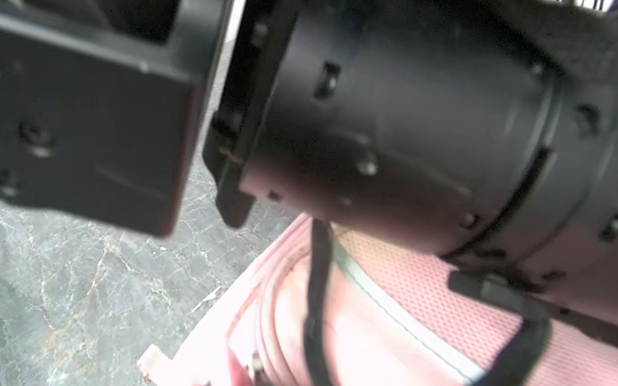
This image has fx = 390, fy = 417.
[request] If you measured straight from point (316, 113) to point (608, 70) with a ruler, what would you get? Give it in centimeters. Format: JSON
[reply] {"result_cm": 5.0}
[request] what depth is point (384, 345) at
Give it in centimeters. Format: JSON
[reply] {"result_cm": 13.2}
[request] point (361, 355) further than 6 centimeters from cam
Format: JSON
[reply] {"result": true}
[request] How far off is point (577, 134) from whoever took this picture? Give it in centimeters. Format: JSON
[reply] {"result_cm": 7.7}
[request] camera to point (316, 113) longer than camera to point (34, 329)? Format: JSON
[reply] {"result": false}
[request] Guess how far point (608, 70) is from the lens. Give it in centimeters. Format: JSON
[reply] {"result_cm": 7.7}
